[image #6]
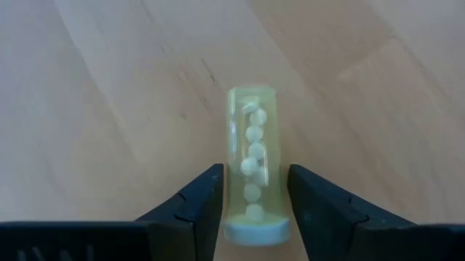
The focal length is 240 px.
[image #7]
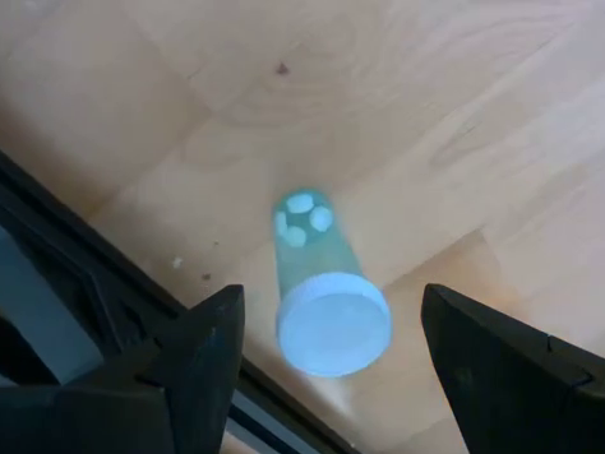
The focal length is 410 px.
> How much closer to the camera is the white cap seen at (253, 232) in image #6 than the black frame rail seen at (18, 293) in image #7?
2.1 centimetres
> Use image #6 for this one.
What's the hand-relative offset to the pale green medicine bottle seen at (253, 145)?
0.2 centimetres left, 1.5 centimetres up and 0.2 centimetres back
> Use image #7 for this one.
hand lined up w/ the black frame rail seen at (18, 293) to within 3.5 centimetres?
no
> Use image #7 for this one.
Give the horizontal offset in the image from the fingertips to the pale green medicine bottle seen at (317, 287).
0.4 centimetres left
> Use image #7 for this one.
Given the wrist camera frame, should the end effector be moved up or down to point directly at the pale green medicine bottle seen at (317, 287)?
up
